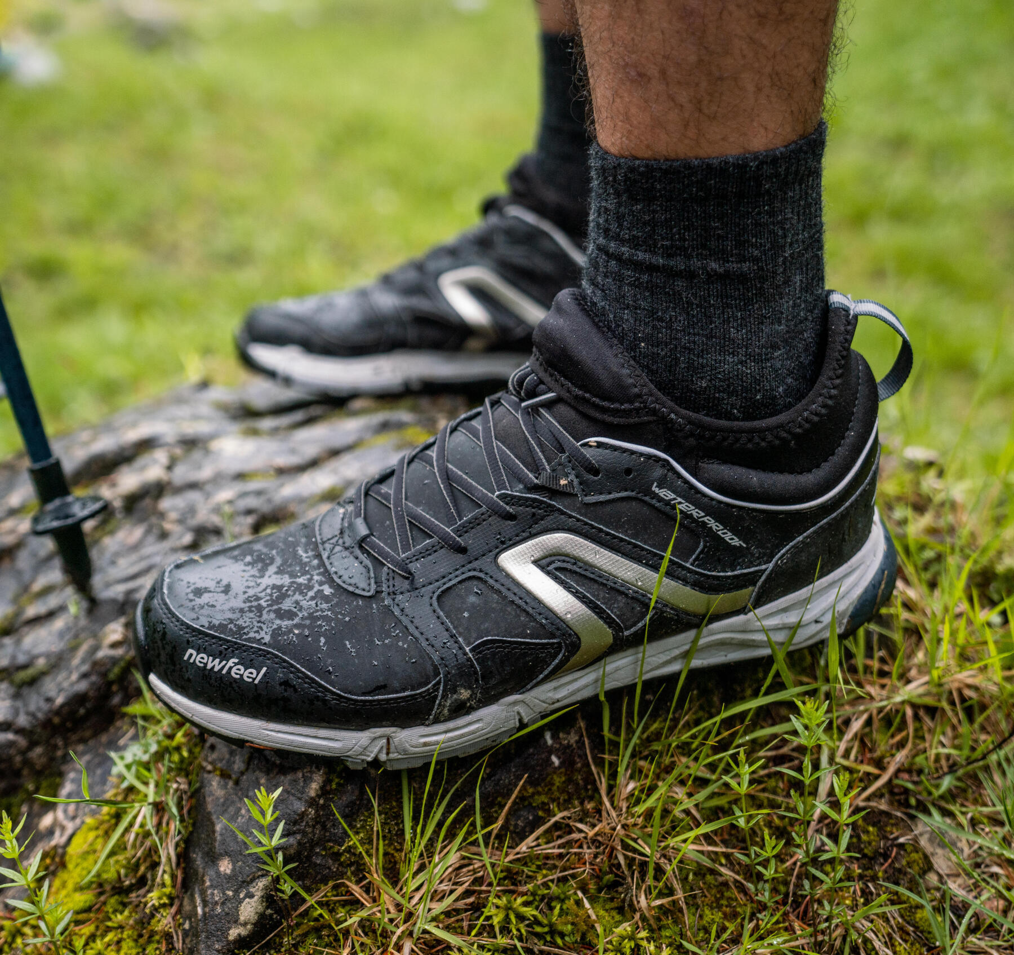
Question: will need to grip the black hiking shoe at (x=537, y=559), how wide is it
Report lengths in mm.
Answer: roughly 113 millimetres

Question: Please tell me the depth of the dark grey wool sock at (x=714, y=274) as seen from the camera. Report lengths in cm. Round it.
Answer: roughly 36 centimetres

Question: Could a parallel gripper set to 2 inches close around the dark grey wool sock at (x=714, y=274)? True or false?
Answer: false

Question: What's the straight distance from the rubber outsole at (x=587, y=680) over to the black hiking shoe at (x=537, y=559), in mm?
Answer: roughly 53 millimetres

